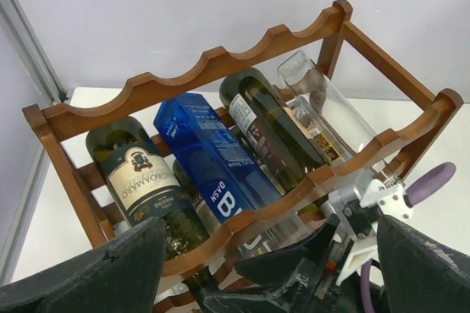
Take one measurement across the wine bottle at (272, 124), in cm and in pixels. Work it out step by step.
Real span ≈ 6.9 cm
Endpoints: (250, 141), (291, 110)
Span in the image = √((291 - 250)² + (141 - 110)²) = 51 px
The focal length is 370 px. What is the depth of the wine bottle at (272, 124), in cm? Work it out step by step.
Depth = focal length · real span / span in the image = 370 · 6.9 / 51 = 50.1 cm
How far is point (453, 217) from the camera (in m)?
0.66
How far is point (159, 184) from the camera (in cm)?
40.5
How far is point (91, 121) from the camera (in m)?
0.38
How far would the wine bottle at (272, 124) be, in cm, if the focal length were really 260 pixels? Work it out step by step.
Depth = focal length · real span / span in the image = 260 · 6.9 / 51 = 35.2 cm
